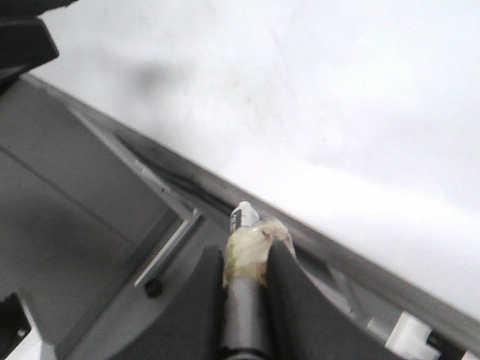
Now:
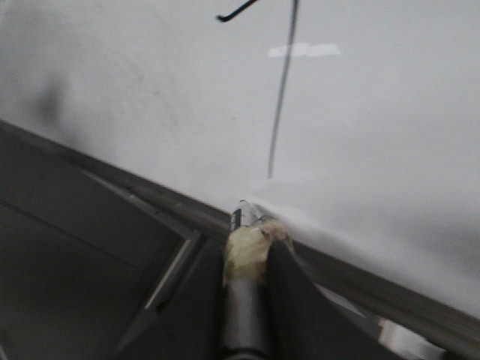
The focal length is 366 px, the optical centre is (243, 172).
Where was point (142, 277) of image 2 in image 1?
[135, 251]
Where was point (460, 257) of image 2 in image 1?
out of view
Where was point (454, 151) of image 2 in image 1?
out of view
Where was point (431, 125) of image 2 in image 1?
out of view
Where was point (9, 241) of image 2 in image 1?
[18, 199]
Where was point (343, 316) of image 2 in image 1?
on the gripper
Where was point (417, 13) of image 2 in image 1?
out of view
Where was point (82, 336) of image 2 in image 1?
[71, 300]
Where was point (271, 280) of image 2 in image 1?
on the gripper
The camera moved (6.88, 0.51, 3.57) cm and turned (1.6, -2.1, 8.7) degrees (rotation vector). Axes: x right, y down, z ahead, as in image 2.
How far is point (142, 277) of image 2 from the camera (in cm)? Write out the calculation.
In image 1: (135, 251)
Lens distortion: small
With the camera's turn undone = (135, 251) rotated by (-1.6, 2.1, -8.7) degrees = (163, 275)
Parallax in x = 163 − 142 = 21 px
Pixels from centre = 163 − 243 = -80 px
Depth = (focal length × move right − pixels from centre × move ahead) / parallax = (366 × 6.88 − (-80) × 3.57) / 21 = (2518.08 − (-285.6)) / 21 = 2803.68 / 21 = 133.5 cm
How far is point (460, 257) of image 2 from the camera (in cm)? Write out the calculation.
In image 1: out of view, so can't triangulate
Estimated depth ≈ 14.5 cm
